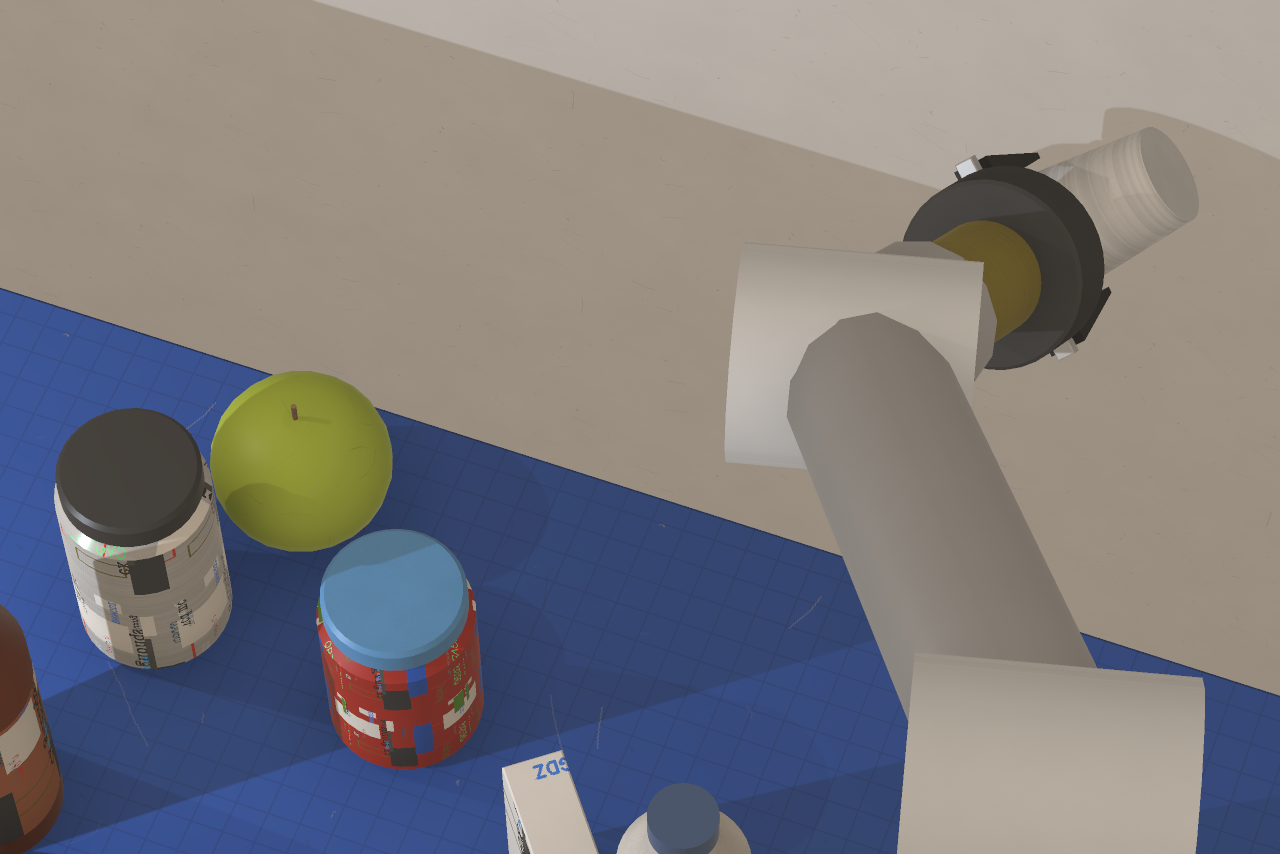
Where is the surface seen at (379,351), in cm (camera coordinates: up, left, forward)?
(4.6, 15.9, 284.0)

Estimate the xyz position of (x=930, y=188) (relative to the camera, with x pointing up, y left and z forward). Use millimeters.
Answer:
(127, -155, 2473)

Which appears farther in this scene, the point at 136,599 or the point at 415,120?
the point at 415,120

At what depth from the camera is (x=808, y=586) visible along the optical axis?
2127 mm

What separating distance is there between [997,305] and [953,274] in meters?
0.10

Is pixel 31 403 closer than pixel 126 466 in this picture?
No

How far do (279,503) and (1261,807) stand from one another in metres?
0.46

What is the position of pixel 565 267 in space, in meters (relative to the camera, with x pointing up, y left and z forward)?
(0.092, 0.043, 2.677)

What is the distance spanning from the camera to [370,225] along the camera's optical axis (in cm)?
271.8

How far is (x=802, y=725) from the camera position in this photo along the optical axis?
2090 mm

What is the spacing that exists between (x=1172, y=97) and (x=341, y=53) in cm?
50.0

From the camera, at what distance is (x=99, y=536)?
2.01 meters

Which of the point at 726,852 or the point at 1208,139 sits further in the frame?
the point at 1208,139

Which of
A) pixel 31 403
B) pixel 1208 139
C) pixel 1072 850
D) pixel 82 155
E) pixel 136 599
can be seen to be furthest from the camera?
pixel 82 155

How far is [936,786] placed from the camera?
1.52m

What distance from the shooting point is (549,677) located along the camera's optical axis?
210.4cm

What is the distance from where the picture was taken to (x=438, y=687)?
6.622 ft

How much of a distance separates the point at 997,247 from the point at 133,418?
38.5 cm

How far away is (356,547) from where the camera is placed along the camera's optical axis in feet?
6.62

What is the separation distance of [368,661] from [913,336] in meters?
0.32

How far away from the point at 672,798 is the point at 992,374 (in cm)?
74.3

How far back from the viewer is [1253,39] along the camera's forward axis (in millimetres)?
2263

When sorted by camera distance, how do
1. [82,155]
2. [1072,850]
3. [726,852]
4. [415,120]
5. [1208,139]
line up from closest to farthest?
[1072,850] < [726,852] < [1208,139] < [415,120] < [82,155]
